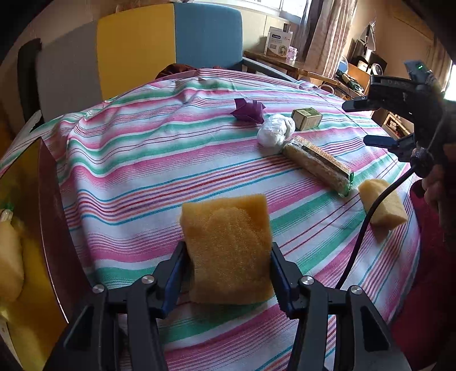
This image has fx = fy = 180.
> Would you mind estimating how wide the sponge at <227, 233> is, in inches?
roughly 1.9 inches
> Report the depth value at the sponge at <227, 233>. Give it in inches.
roughly 4.0 inches
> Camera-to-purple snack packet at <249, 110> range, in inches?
roughly 9.7 inches
